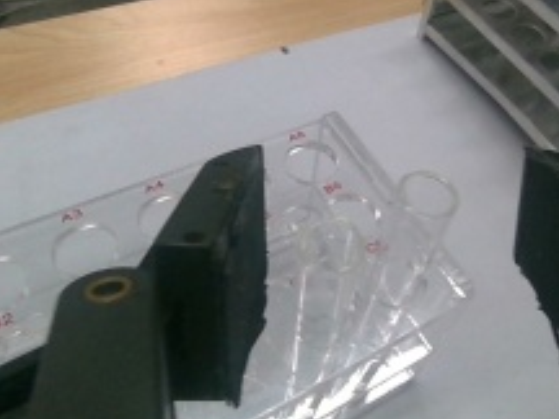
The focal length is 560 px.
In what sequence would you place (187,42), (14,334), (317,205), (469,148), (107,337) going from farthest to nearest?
(187,42), (469,148), (317,205), (14,334), (107,337)

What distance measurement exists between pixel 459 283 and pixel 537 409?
0.290ft

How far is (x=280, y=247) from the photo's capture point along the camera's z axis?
0.164 metres

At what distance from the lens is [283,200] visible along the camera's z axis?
17.3 centimetres

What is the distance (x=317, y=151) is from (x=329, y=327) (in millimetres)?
61

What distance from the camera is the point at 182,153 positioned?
27.5 centimetres

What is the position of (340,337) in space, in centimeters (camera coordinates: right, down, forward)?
(1.7, 3.4, 15.0)

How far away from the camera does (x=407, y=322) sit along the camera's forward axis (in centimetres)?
15.2

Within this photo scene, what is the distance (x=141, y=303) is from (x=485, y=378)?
0.182 m

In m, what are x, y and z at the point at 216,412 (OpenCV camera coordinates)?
(-0.015, 0.049, 0.139)

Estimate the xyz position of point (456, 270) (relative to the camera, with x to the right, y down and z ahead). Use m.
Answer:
(0.052, 0.018, 0.159)

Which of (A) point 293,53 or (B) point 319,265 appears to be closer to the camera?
(B) point 319,265

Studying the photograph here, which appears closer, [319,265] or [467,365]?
[319,265]

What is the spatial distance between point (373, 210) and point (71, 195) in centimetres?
14.9

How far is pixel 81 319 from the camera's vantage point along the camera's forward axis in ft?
0.225

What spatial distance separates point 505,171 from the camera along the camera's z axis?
277 millimetres

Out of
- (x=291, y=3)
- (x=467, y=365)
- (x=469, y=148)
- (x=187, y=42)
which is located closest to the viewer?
(x=467, y=365)

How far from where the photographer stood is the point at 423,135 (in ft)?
0.948

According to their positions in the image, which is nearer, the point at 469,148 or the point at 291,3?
the point at 469,148

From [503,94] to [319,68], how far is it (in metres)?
0.102

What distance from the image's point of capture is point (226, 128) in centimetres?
28.6

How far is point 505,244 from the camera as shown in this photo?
25.1 centimetres

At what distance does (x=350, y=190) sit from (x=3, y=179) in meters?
0.169
